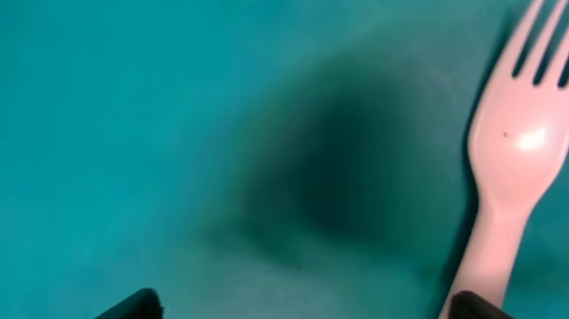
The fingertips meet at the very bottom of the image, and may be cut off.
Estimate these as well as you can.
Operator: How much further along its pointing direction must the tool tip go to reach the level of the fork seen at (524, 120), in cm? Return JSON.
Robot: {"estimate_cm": 2.9}
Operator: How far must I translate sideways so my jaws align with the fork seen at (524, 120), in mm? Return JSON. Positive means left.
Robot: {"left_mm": -58}
